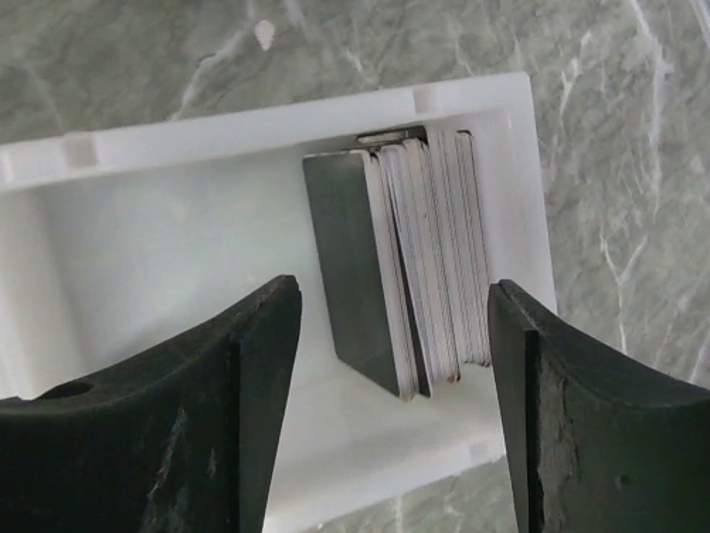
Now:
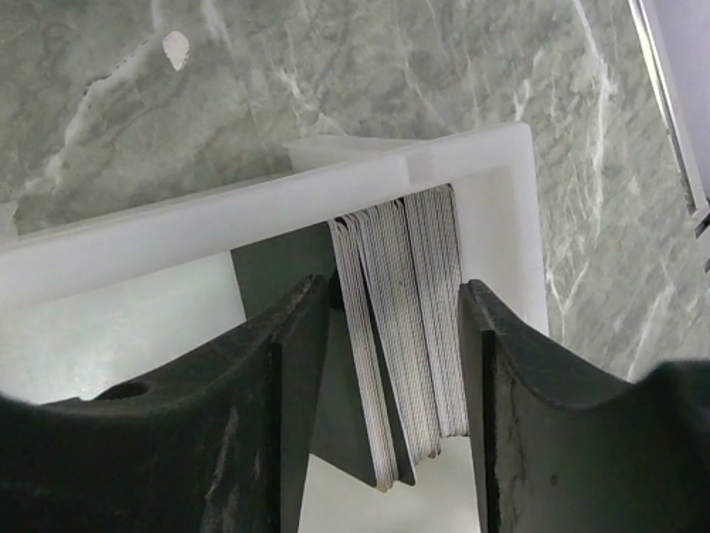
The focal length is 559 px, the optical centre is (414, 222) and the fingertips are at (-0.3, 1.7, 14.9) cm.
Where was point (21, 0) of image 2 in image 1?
[157, 0]
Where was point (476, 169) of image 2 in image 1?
[477, 108]
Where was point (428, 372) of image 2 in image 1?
[449, 301]
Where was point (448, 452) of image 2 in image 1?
[466, 379]
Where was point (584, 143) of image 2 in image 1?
[638, 120]
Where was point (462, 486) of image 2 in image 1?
[476, 402]
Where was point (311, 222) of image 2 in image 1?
[335, 138]
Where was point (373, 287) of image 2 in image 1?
[400, 219]
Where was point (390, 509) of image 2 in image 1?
[409, 415]
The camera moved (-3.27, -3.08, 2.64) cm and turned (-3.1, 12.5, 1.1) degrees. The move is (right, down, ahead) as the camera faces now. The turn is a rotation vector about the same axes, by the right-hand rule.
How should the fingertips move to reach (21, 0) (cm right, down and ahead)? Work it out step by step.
Same point in image 1: (157, 0)
Lens distortion: small
Corrected for the turn = (157, 0) rotated by (3.1, -12.5, -1.1) degrees = (-25, -64)
Disparity in y = -64 − 0 = -64 px
Pixels from centre = -64 − 222 = -286 px
Depth = (focal length × move down − pixels from centre × move ahead) / disparity = (559 × (-3.08) − (-286) × 2.64) / (-64) = (-1721.72 − (-755.04)) / (-64) = -966.68 / (-64) = 15.1 cm
Right of the camera ≈ -10.8 cm
Down from the camera ≈ -6.1 cm
From the fingertips = (right, down, depth) − fingertips = (-10.8, -6.1, 15.1) − (-0.3, 1.7, 14.9) = (-10.5, -7.8, 0.2) cm
If I closed now, would that point be between the fingertips? no
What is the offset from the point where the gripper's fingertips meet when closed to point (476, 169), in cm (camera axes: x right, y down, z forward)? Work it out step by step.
Same point in image 1: (477, 108)
Lens distortion: small
Corrected for the turn = (477, 108) rotated by (3.1, -12.5, -1.1) degrees = (352, 76)
Disparity in x = 352 − 476 = -124 px
Pixels from centre = 352 − 414 = -62 px
Depth = (focal length × move right − pixels from centre × move ahead) / disparity = (559 × (-3.27) − (-62) × 2.64) / (-124) = (-1827.93 − (-163.68)) / (-124) = -1664.25 / (-124) = 13.4 cm
Right of the camera = (x − centre x) × depth / focal length = (476 − 414) × 13.4 / 559 = 1.5 cm
Down from the camera = (y − centre y) × depth / focal length = (169 − 222) × 13.4 / 559 = -1.3 cm
From the fingertips = (right, down, depth) − fingertips = (1.5, -1.3, 13.4) − (-0.3, 1.7, 14.9) = (1.8, -3.0, -1.5) cm
If I closed now, would that point be between the fingertips? no
